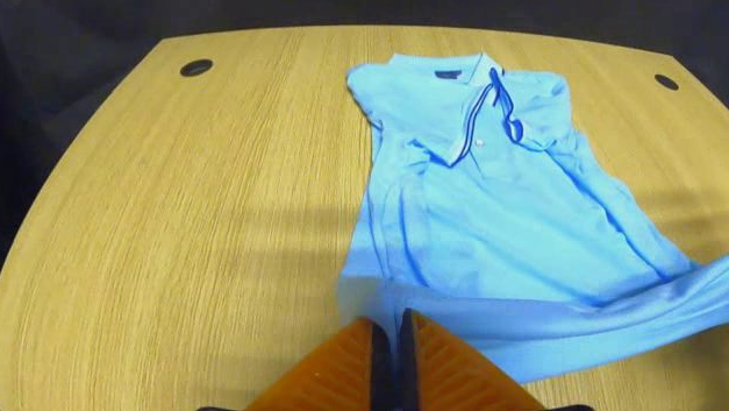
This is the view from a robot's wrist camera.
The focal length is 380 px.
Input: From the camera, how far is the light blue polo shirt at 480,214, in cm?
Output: Its depth is about 32.2 centimetres.
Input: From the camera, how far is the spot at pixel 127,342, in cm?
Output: Its depth is about 24.7 centimetres.
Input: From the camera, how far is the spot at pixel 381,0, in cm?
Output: Its depth is about 53.1 centimetres.
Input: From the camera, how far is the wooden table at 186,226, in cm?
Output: Its depth is about 32.8 centimetres.
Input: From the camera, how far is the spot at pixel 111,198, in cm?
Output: Its depth is about 35.1 centimetres.
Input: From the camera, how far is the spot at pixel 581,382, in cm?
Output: Its depth is about 21.6 centimetres.
